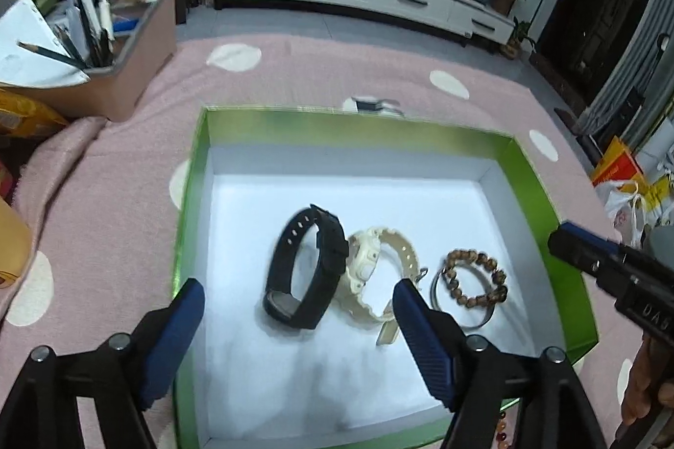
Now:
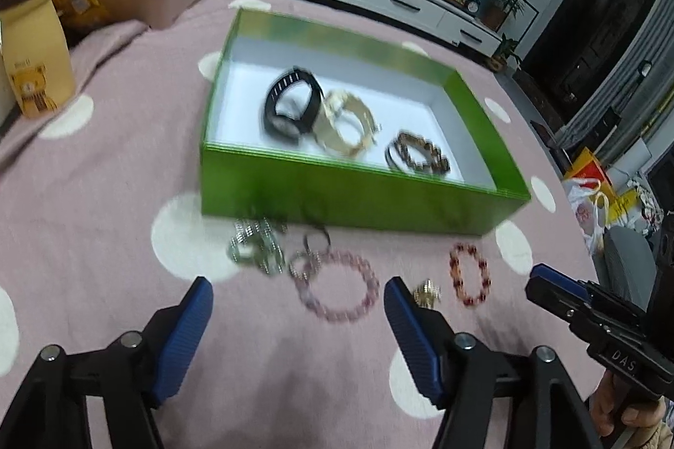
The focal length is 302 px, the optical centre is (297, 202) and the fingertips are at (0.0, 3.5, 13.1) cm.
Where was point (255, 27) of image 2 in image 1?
[233, 128]
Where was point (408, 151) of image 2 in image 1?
[458, 283]
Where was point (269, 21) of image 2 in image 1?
[251, 116]
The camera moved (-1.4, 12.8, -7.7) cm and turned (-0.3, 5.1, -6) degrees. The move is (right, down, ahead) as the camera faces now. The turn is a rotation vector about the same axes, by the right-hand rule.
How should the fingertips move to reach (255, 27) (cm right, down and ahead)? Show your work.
Same point in image 1: (233, 128)
Lens distortion: too large to triangulate
Estimated depth ≈ 28.0 cm
Right of the camera ≈ -4.5 cm
Down from the camera ≈ -18.6 cm
From the fingertips = (right, down, depth) − fingertips = (-4.5, -18.6, 28.0) − (0.0, 3.5, 13.1) = (-4.5, -22.1, 14.9) cm
Is that point where the fingertips would close? no
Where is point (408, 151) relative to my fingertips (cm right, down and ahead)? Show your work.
Same point in image 1: (458, 283)
Lens distortion: too large to triangulate
Estimated depth ≈ 29.7 cm
Right of the camera ≈ 11.6 cm
Down from the camera ≈ -5.3 cm
From the fingertips = (right, down, depth) − fingertips = (11.6, -5.3, 29.7) − (0.0, 3.5, 13.1) = (11.6, -8.8, 16.6) cm
Is that point where the fingertips would close? no
